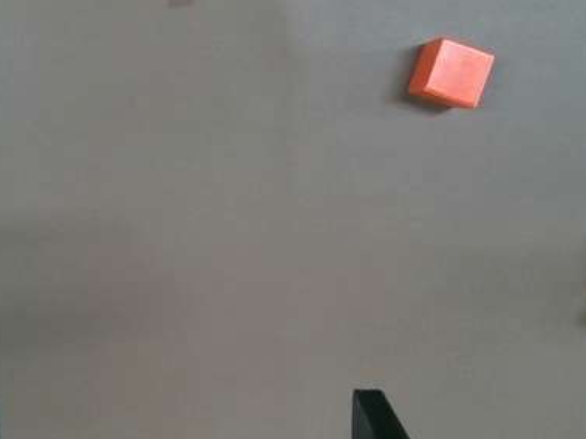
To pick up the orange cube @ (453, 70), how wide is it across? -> Looks like 6.1 centimeters.
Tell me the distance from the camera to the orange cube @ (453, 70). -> The camera is 51.7 centimeters from the orange cube @ (453, 70).
